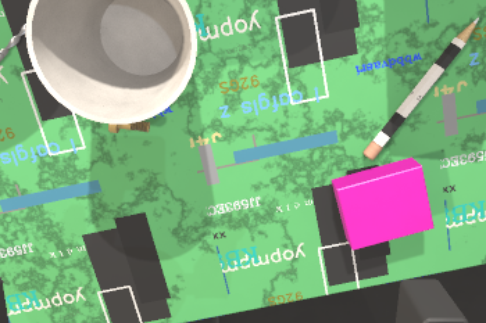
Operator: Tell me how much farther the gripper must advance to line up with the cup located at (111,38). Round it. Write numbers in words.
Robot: nine inches
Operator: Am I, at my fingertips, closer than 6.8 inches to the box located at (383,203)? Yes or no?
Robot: no
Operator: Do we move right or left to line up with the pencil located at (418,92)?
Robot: right
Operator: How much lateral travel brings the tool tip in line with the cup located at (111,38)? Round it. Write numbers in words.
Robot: left: three inches
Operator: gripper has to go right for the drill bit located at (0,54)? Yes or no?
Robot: no
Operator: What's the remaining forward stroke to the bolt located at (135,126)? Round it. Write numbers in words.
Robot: eight inches
